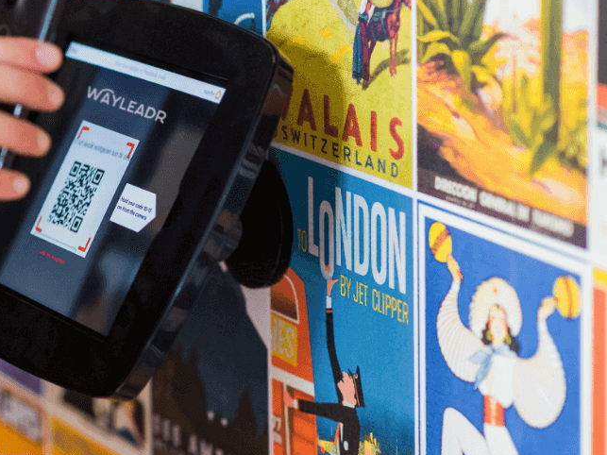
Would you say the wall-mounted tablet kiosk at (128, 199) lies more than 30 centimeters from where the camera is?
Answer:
yes
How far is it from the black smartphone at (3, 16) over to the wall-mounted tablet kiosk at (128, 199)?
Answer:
14.6 centimeters
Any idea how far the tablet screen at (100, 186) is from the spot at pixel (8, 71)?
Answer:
8.1 centimeters
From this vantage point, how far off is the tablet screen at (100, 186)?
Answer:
86.1 centimeters
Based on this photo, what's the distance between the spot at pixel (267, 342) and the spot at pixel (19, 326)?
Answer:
13.7 centimeters
